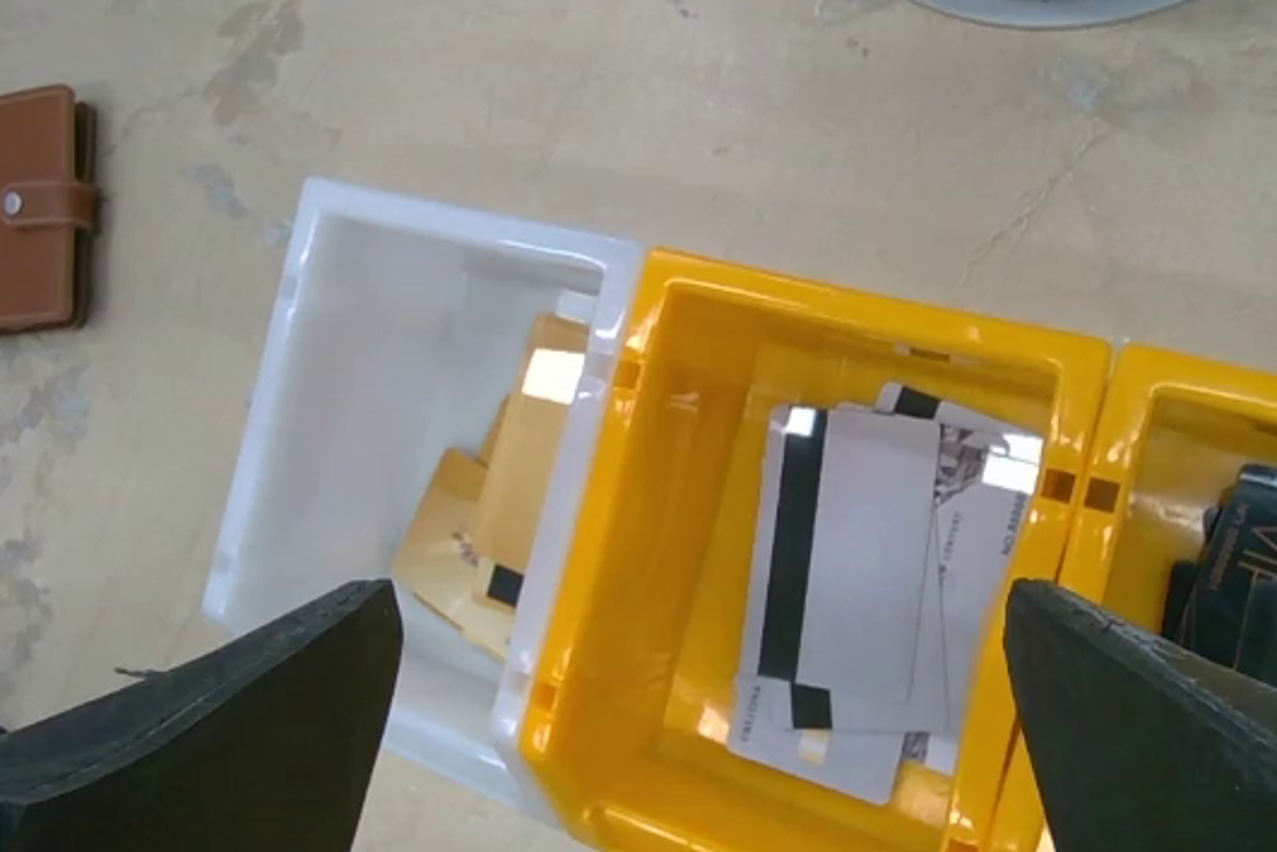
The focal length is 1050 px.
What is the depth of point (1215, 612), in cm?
28.6
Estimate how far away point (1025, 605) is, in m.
0.139
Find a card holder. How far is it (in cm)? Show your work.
Pixel: (27, 131)
Edges: (27, 331), (31, 91)
Apparent size = sqrt((31 - 27)**2 + (331 - 91)**2) = 240 px
True size ~ 10.7 cm
Distance = focal length * true size / apparent size = 1050 * 10.7 / 240 = 46.8 cm
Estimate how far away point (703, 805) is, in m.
0.320
